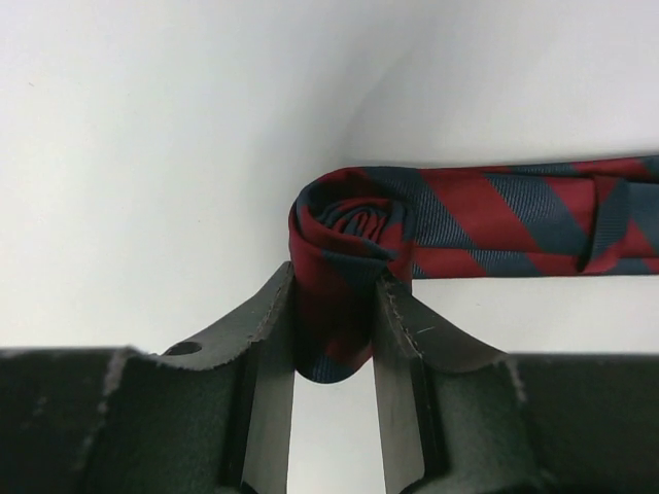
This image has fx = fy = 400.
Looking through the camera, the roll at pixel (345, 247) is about 14.0 cm away.
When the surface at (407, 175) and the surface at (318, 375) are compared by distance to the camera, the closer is the surface at (318, 375).
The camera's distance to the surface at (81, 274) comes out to 19.3 cm.
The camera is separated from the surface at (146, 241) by 19.2 cm.
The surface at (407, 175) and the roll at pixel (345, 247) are 6.2 cm apart.
